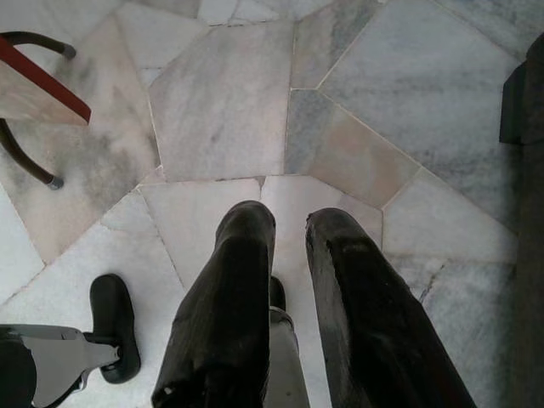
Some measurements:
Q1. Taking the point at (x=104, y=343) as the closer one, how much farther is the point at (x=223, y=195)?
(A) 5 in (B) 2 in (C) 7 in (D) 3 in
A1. (A)

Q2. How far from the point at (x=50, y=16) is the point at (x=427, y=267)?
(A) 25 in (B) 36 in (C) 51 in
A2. (B)

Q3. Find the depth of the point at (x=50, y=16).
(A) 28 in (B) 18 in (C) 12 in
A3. (A)

